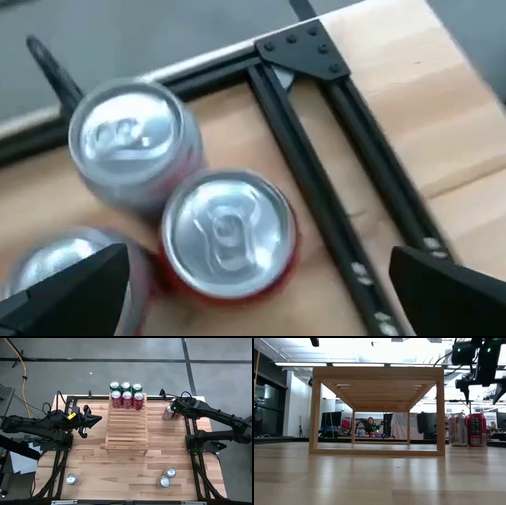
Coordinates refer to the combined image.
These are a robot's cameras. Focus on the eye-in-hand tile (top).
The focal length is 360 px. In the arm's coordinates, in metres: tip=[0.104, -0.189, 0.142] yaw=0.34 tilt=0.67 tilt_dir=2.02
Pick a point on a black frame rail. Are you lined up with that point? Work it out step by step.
Black frame rail: at (338, 209)
Spot straight below the gripper: (268, 271)
Offset right in the picture ≈ 0.052 m
Offset up in the picture ≈ 0.055 m
Picture right, in the arm's axes = (cos(yaw), sin(yaw)) = (cos(0.34), sin(0.34)) = (0.943, 0.333)
Picture up, in the arm's axes = (-sin(yaw), cos(yaw)) = (-0.333, 0.943)
Move = offset right · picture right + offset up · picture up = 0.052 · (0.943, 0.333) + 0.055 · (-0.333, 0.943) = (0.031, 0.069) m
New position = tip + move = (0.104, -0.189) + (0.031, 0.069) = (0.135, -0.120) m
Length of the move = √(0.031² + 0.069²) = 0.076 m
Lined up (within 0.02 m)? 0.076 ≥ 0.02, so no
